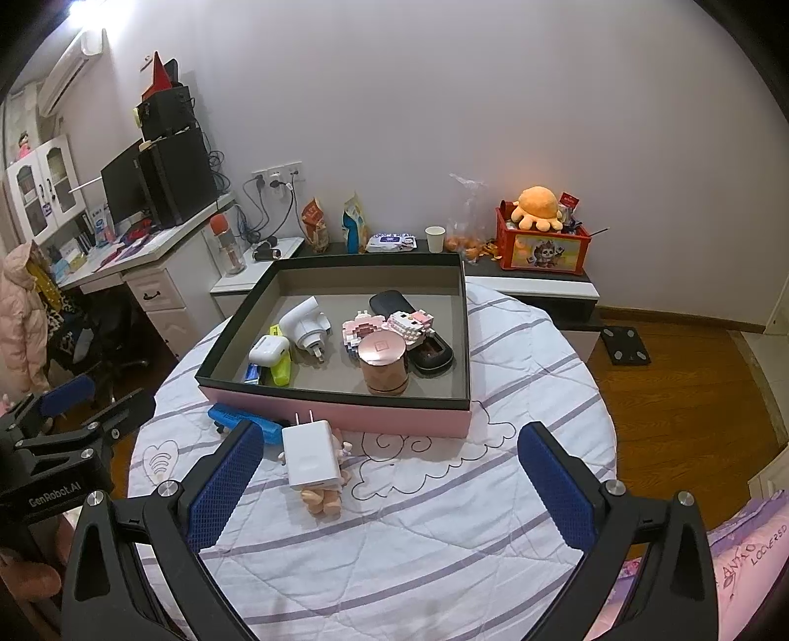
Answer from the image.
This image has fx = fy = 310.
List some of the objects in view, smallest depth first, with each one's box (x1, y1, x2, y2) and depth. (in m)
white power adapter: [281, 420, 342, 490], 0.214 m
blue plastic tool: [208, 404, 283, 446], 0.279 m
rose gold jar: [359, 330, 408, 396], 0.281 m
pink block toy: [342, 310, 433, 357], 0.311 m
pink storage box: [196, 252, 470, 438], 0.319 m
white power adapter: [278, 296, 331, 362], 0.339 m
black computer tower: [135, 127, 217, 228], 0.832 m
orange octopus plush: [510, 186, 563, 232], 0.868 m
red plastic basket: [496, 203, 591, 275], 0.936 m
white paper cup: [425, 226, 446, 253], 1.082 m

